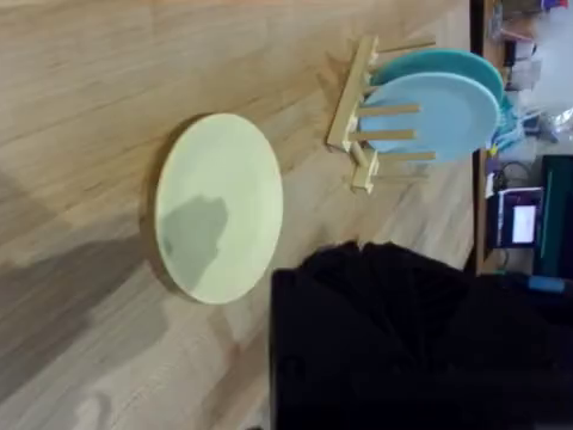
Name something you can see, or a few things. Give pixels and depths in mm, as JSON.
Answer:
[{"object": "pale yellow plate", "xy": [220, 206], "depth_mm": 260}, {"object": "dish rack", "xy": [362, 110], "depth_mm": 381}]

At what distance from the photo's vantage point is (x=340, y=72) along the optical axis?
1.284 feet

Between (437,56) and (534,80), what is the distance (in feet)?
7.025

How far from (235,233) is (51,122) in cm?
12.9

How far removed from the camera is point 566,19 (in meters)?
2.125

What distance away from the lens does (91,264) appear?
194mm

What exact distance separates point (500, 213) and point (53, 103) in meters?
2.380

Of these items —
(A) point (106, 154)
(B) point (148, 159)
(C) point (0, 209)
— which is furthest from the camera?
(B) point (148, 159)

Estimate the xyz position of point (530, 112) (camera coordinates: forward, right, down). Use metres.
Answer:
(2.246, 1.210, -0.507)

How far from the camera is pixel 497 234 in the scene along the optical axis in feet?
7.458

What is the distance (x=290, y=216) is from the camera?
338mm

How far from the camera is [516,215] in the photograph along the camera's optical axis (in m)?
2.239

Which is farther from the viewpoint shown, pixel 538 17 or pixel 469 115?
pixel 538 17

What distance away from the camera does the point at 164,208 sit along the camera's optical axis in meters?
0.220

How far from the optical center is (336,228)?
40.6 cm

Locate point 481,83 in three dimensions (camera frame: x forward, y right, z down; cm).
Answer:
(36.9, 16.0, -10.8)

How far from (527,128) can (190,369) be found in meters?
2.401
